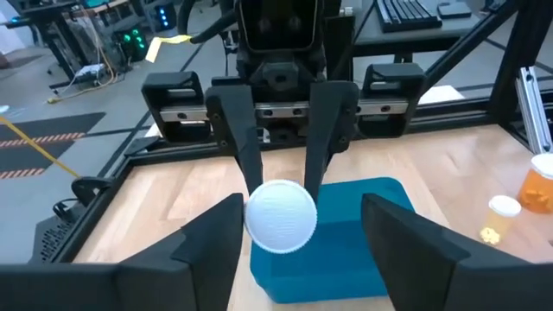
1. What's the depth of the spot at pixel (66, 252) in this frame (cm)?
Estimated at 40.0 cm.
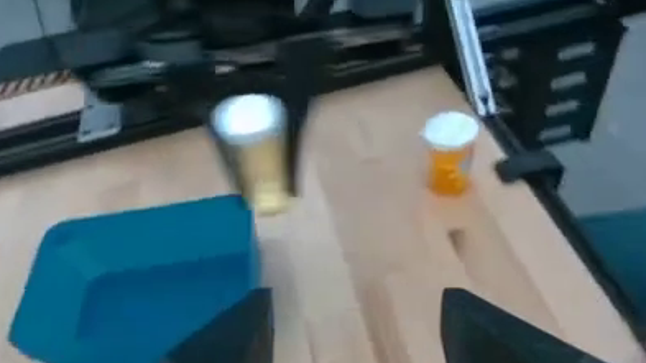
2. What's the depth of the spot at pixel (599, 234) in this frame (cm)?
Estimated at 45.4 cm.
